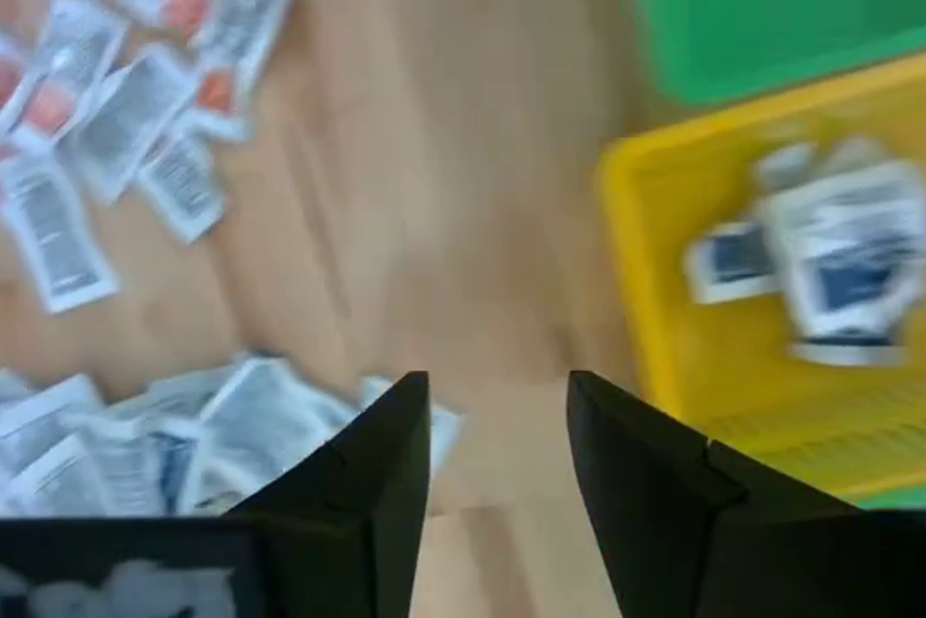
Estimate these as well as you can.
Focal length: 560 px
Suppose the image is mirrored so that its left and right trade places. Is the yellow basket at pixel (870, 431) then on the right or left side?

Left

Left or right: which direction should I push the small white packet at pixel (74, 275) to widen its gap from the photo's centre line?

Left

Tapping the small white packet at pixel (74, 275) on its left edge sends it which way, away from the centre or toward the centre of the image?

Toward the centre

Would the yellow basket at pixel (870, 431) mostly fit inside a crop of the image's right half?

Yes

